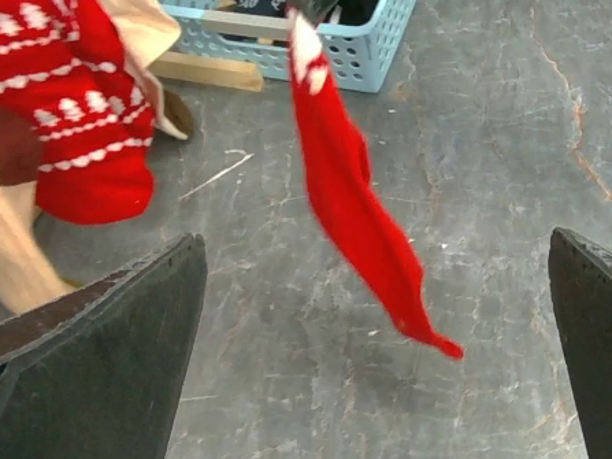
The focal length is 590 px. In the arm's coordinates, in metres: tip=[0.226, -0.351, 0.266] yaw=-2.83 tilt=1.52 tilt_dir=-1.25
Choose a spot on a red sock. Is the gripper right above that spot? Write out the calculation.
Red sock: at (363, 232)
Spot straight below the gripper: (449, 454)
Offset right in the picture ≈ -0.023 m
Offset up in the picture ≈ 0.067 m
Picture right, in the arm's axes = (cos(yaw), sin(yaw)) = (cos(-2.83), sin(-2.83)) = (-0.952, -0.307)
Picture up, in the arm's axes = (-sin(yaw), cos(yaw)) = (0.307, -0.952)
Move = offset right × picture right + offset up × picture up = -0.023 × (-0.952, -0.307) + 0.067 × (0.307, -0.952) = (0.042, -0.057) m
Target = tip + move = (0.226, -0.351) + (0.042, -0.057) = (0.268, -0.408) m
Distance to move = √(0.042² + (-0.057)²) = 0.071 m
Lined up (within 0.02 m)? 0.071 ≥ 0.02, so no
